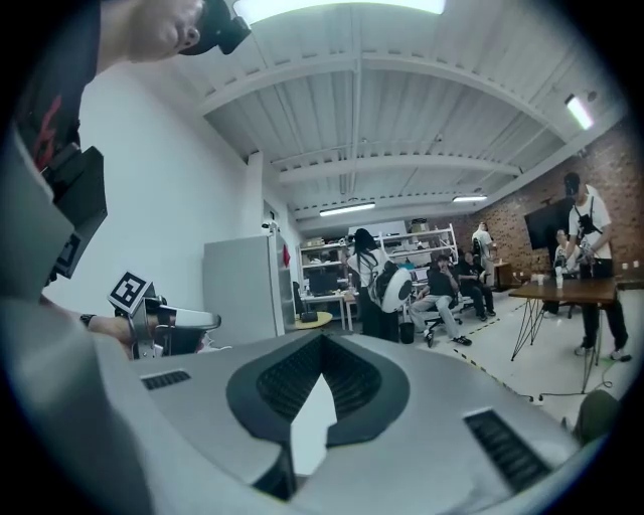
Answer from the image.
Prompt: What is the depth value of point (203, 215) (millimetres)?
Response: approx. 1072 millimetres

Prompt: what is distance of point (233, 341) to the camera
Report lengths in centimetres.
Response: approx. 85.2 centimetres

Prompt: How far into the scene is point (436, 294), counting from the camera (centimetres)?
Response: approx. 207.4 centimetres

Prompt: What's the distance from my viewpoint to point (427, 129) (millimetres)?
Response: approx. 1475 millimetres

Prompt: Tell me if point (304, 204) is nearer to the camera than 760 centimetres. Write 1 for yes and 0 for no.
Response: 1

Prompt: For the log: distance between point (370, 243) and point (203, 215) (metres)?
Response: approx. 1.613 metres

